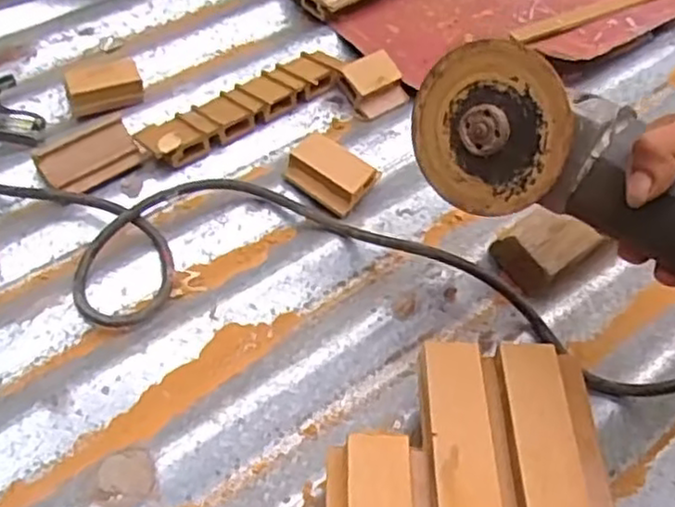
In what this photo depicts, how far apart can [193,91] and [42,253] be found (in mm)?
222

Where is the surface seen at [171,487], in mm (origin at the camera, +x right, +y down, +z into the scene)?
(-108, 152, 457)

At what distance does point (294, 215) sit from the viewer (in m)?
0.610

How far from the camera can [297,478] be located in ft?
1.528

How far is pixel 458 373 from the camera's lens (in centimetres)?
45.9

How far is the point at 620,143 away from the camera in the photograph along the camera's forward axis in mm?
399

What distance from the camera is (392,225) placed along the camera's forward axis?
59.9cm

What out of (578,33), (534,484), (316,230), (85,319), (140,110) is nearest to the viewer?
(534,484)

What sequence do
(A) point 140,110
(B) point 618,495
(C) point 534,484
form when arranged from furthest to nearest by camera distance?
1. (A) point 140,110
2. (B) point 618,495
3. (C) point 534,484

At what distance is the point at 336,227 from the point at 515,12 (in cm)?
35.8

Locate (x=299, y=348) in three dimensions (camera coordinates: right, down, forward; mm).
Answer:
(-28, 70, 519)

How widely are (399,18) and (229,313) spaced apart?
1.335 ft

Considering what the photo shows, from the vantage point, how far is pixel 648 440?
497 mm

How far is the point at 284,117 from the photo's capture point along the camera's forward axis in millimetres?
672

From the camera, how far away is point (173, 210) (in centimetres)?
60.7

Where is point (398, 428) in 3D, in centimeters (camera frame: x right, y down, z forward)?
(4.2, 12.1, 49.2)

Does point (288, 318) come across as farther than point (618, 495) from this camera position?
Yes

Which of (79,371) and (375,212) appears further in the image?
(375,212)

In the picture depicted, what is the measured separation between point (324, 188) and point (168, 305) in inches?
6.45

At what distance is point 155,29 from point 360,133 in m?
0.268

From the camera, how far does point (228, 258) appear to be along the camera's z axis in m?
0.575

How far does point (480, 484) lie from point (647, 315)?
23.6cm

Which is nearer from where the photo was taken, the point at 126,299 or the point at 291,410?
the point at 291,410
